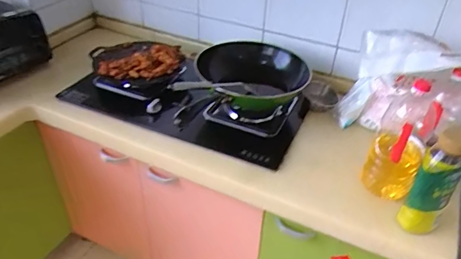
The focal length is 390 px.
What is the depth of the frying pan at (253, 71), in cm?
111.3
